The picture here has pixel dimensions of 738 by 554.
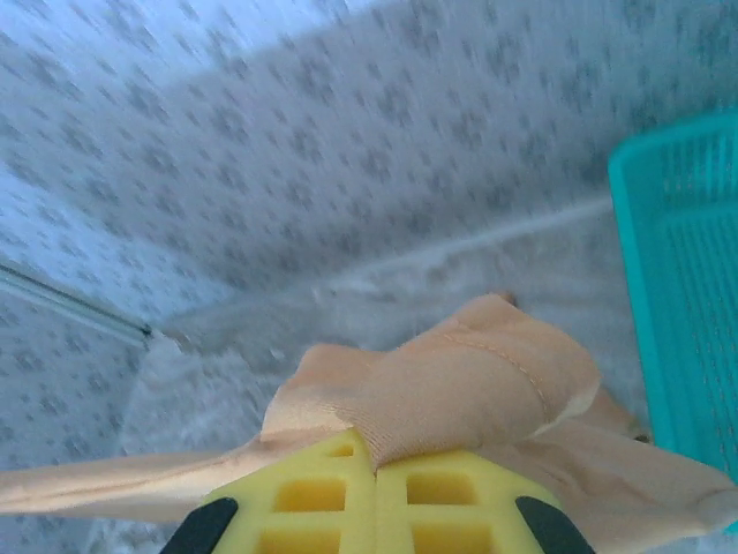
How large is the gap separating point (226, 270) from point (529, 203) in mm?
487

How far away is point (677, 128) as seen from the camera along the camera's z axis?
43.6cm

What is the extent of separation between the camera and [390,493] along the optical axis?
0.07 meters

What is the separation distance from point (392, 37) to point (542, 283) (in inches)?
12.76

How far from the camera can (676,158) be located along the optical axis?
0.45 metres

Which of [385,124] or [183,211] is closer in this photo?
[385,124]

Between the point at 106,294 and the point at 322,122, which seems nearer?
the point at 322,122

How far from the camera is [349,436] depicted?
0.275 feet

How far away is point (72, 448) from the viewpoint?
792 millimetres

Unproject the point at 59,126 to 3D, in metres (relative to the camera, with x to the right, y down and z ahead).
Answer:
(-0.353, -0.171, 0.505)

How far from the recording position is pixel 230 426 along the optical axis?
2.241ft

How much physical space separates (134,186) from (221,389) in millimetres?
339

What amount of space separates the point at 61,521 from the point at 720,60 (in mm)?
1098

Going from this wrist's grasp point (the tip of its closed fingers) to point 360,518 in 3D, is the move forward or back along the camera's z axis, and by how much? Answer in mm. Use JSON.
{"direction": "back", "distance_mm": 34}

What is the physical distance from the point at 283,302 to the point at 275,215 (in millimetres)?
180

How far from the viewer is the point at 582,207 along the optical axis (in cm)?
56.7

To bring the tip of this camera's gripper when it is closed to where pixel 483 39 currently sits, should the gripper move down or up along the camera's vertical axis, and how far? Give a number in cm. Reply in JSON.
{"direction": "up", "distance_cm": 25.3}

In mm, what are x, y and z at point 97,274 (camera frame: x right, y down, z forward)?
(-476, -6, 779)

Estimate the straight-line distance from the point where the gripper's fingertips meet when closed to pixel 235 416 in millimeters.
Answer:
653

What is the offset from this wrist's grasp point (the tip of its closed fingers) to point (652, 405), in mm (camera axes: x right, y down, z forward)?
(215, 63, 248)

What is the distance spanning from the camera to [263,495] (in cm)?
6.5

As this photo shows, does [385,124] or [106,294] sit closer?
[385,124]

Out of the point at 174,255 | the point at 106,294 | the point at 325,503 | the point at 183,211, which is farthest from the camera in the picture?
the point at 106,294

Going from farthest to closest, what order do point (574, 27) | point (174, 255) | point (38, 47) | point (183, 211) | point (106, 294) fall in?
point (106, 294), point (174, 255), point (183, 211), point (38, 47), point (574, 27)

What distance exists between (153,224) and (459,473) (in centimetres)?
68.1

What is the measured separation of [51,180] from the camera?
581mm

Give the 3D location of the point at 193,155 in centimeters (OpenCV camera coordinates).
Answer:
(-21.3, -14.7, 53.9)
